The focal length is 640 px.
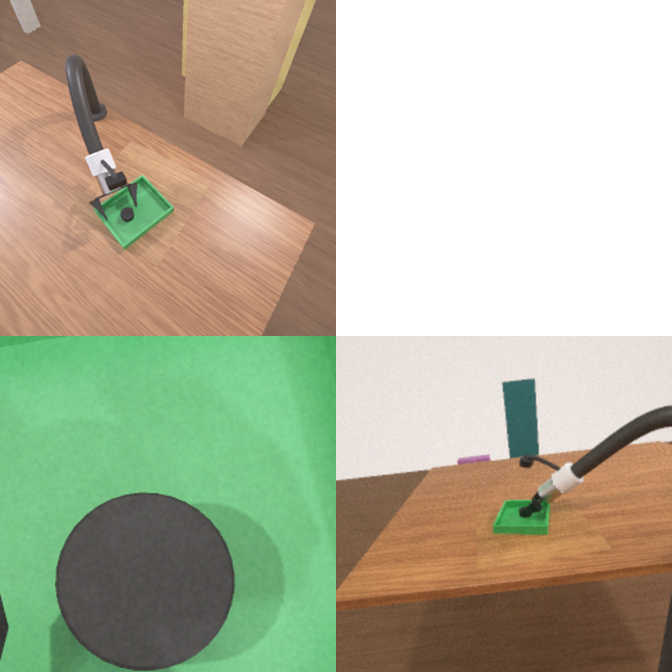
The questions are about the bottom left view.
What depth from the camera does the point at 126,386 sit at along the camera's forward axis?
18.6 centimetres

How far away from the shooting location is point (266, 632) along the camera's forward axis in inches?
6.73

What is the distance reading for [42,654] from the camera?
0.549 ft

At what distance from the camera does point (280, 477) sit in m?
0.18

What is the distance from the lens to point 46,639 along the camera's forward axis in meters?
0.17

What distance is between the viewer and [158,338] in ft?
0.62

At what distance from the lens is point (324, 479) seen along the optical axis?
181mm

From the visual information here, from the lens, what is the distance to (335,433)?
185 millimetres

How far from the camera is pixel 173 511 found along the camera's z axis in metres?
0.15
